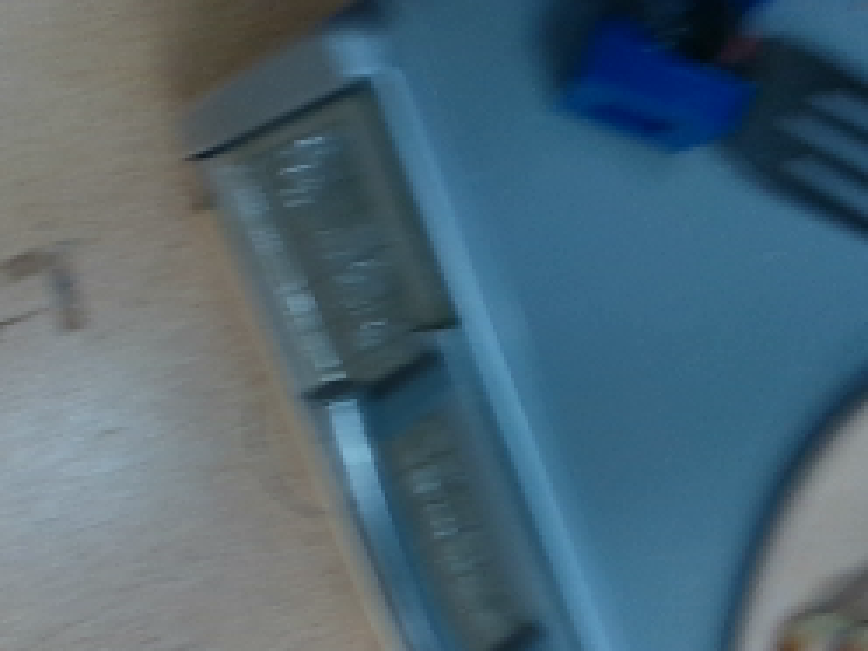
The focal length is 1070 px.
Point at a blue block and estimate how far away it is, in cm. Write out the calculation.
Location: (670, 99)
Edges: (586, 58), (730, 130)
Span in the image = √((730 − 586)² + (130 − 58)²) = 161 px
Real span ≈ 4.0 cm
Depth = focal length × real span / span in the image = 1070 × 4.0 / 161 = 26.6 cm
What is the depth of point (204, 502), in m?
0.563
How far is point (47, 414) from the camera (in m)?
0.534
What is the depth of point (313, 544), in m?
0.582
